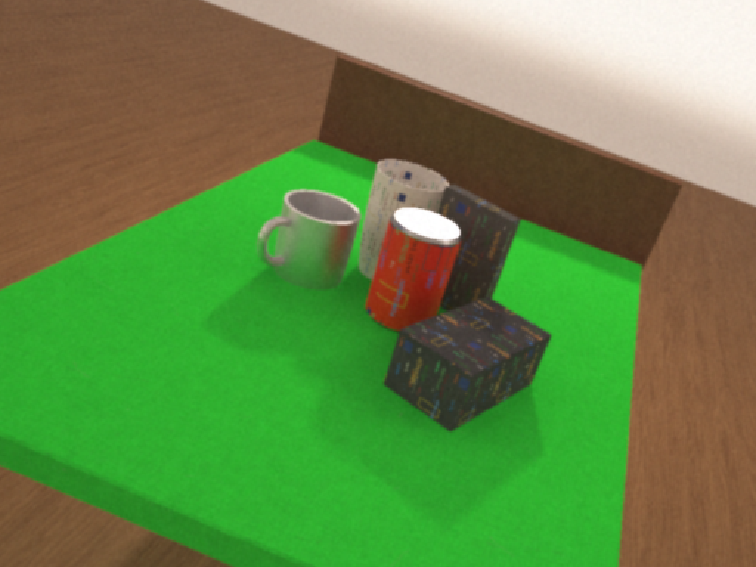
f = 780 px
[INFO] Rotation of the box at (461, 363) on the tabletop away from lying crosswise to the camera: 49°
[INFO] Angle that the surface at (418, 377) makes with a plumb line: 0°
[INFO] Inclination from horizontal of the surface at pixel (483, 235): 90°
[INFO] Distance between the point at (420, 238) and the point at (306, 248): 128 mm
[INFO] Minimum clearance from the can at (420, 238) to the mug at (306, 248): 37 mm
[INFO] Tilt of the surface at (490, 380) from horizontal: 90°
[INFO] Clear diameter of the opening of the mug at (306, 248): 73 mm
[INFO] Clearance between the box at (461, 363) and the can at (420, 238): 38 mm
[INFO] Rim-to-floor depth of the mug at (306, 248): 73 mm
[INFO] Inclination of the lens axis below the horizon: 26°
